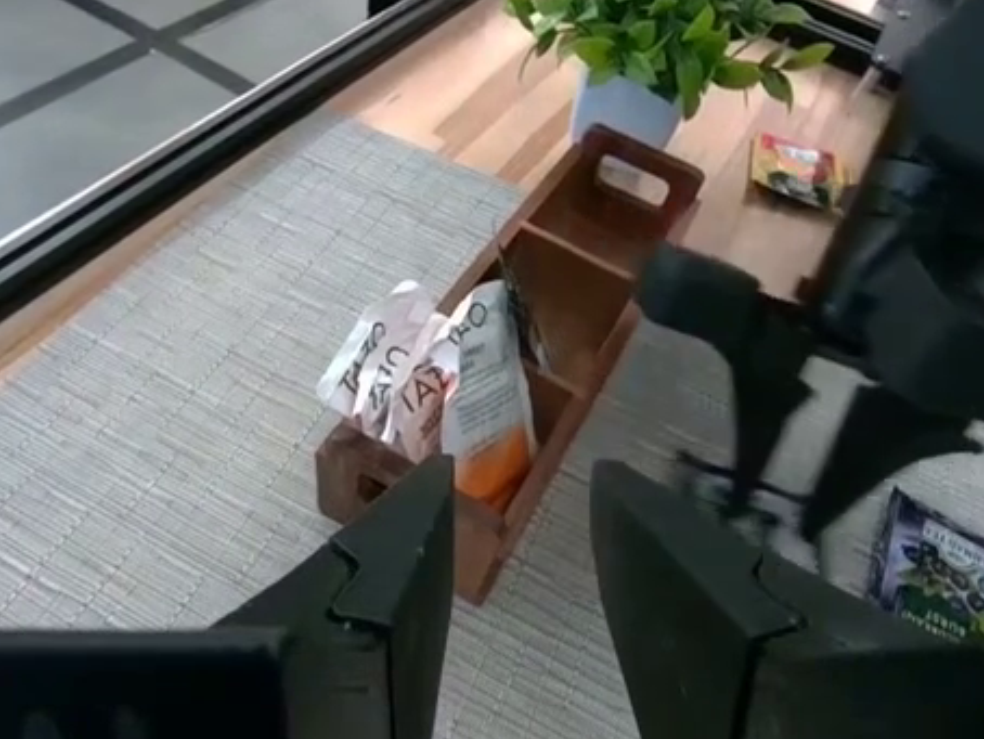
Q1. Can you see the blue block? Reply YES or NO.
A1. NO.

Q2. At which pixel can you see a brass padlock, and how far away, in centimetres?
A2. I can't answer that: there isn't a brass padlock in the photo.

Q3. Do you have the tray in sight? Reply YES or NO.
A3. YES.

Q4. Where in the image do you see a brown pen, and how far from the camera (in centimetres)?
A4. No brown pen in view, so I can't say.

